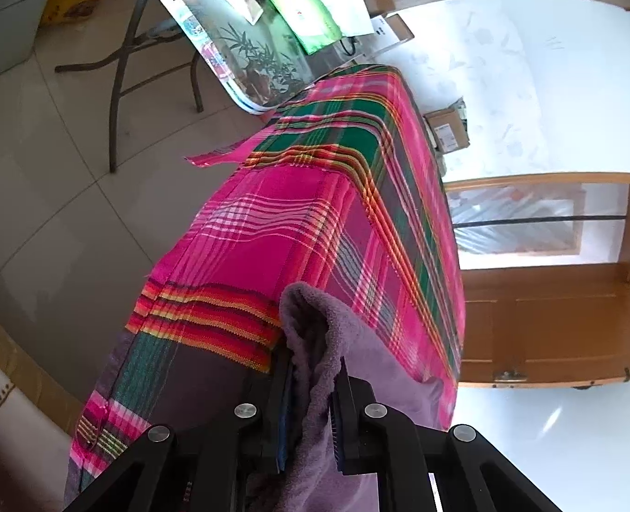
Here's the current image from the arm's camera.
(1) Note to self: check how much farther the pink plaid cloth at (316, 221) is from the camera than the spot at pixel (310, 428). Measure in mm. Tell me briefly.
Solution: 67 mm.
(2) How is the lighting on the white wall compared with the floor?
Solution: The wall is much brighter
(3) What's the depth to the spot at pixel (494, 199) in mm? Tell me briefly.
Solution: 1588 mm, roughly.
(4) please estimate depth for the spot at pixel (232, 392)
Measure in mm. Tell me briefly.
Solution: It's roughly 98 mm from the lens.
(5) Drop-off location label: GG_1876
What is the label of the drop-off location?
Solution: GG_1876
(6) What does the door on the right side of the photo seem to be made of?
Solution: Wood with a glass panel
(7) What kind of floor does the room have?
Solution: The room has a floor of large grey tiles.
(8) Between the pink plaid cloth at (316, 221) and the spot at pixel (405, 329), how far is it in mm? Tell me briefly.
Solution: Best guess: 176 mm.
